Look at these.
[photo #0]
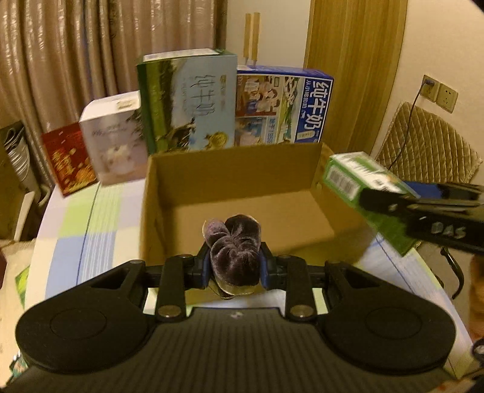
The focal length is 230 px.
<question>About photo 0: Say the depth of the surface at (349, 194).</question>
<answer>18.1 centimeters</answer>
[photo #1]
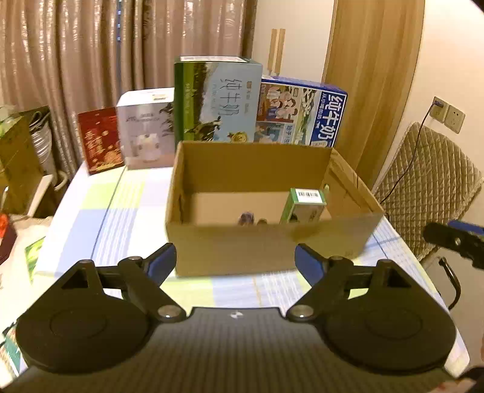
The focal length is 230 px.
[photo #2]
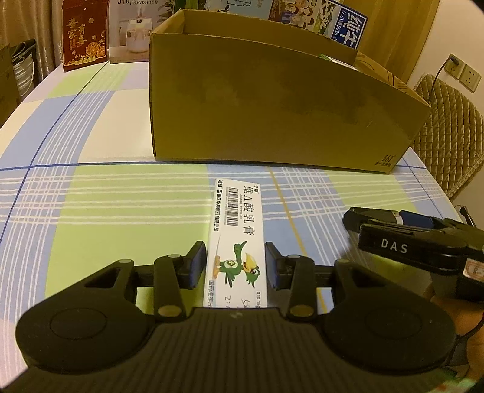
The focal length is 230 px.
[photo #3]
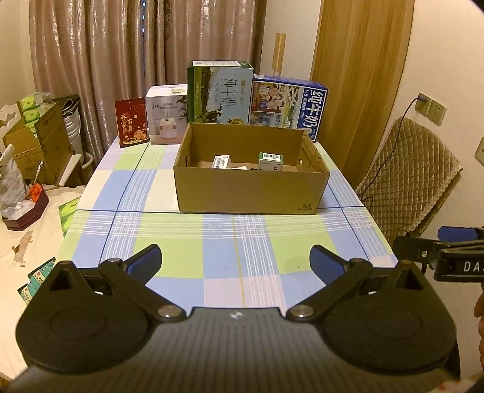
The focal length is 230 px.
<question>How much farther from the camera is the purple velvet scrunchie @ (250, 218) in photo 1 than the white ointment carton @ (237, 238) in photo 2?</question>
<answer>25.6 centimeters</answer>
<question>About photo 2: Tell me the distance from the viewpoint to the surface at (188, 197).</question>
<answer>20.1 centimeters</answer>
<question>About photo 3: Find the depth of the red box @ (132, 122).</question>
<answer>67.0 centimeters</answer>
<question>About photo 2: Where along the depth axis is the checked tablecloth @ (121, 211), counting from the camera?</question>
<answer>17.6 centimeters</answer>
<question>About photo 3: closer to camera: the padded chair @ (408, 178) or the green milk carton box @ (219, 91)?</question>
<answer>the green milk carton box</answer>
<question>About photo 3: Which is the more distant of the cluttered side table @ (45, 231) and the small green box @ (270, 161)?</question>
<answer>the cluttered side table</answer>
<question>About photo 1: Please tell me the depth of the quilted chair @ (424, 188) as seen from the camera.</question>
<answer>66.7 centimeters</answer>
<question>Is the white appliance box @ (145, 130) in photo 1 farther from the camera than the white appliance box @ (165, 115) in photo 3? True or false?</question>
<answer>false</answer>
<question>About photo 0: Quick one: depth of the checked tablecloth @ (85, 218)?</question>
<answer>40.2 centimeters</answer>
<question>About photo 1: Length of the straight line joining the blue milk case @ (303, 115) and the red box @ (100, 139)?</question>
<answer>54.1 centimeters</answer>
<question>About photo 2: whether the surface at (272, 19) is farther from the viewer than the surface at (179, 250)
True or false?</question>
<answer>true</answer>
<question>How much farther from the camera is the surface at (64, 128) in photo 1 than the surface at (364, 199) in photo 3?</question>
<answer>16.5 centimeters</answer>
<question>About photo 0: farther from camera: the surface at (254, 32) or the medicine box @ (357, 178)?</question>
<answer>the surface at (254, 32)</answer>
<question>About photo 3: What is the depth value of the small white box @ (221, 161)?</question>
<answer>56.0 centimeters</answer>
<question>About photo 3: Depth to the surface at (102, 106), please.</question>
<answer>140.2 centimeters</answer>
